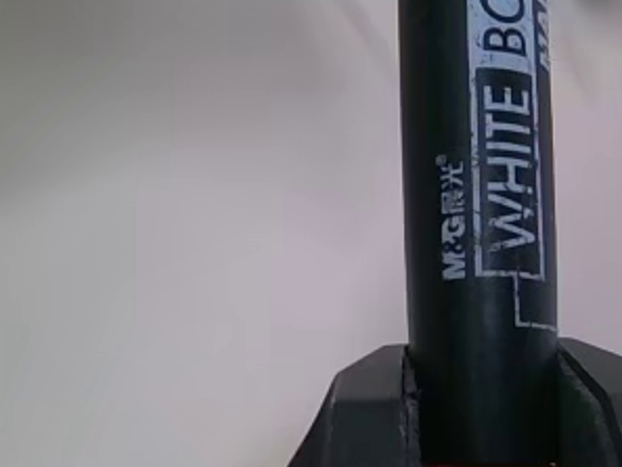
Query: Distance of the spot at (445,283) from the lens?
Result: 0.086m
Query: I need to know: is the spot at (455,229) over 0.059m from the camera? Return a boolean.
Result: true
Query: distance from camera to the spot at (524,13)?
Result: 0.090m
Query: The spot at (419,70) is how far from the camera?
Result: 0.091m
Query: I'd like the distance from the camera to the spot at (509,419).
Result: 0.082m
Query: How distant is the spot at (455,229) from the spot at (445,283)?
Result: 0.006m
